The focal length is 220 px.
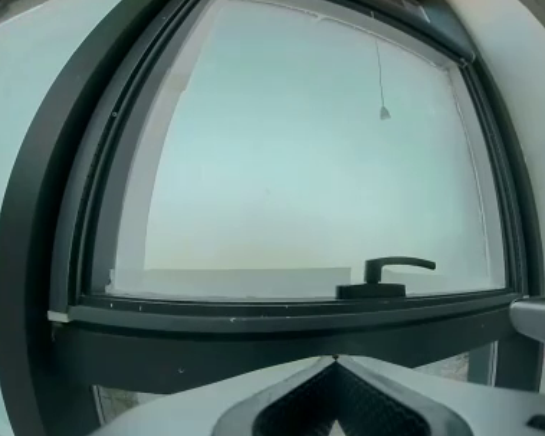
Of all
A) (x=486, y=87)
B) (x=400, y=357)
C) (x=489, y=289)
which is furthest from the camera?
(x=486, y=87)

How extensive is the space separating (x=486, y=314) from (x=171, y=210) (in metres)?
0.574

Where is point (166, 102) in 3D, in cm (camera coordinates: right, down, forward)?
(-19.4, -20.5, 37.5)

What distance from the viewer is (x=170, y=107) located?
373 mm

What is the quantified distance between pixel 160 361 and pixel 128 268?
14.5cm

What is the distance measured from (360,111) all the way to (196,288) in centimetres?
44.9

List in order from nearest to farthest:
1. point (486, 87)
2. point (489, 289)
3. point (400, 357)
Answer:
point (400, 357), point (489, 289), point (486, 87)

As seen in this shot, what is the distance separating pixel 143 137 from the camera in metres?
0.351

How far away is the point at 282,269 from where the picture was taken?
31.3 centimetres

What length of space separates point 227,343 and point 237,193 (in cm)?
21.0

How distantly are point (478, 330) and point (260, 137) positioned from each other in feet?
1.720

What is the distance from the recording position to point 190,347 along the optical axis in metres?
0.213

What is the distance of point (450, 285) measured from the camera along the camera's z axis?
1.086 feet

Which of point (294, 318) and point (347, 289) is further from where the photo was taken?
point (347, 289)

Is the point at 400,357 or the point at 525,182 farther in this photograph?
the point at 525,182

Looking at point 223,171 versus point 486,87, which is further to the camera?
point 486,87

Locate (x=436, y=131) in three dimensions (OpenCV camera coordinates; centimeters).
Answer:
(40.0, -24.2, 44.7)

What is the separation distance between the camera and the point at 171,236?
31.3 centimetres

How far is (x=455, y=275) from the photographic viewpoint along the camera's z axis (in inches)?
13.36

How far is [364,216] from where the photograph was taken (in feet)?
1.154

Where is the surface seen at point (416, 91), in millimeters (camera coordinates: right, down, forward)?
(365, -368, 482)

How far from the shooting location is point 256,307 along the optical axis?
0.240 m

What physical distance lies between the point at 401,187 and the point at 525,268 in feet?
1.172
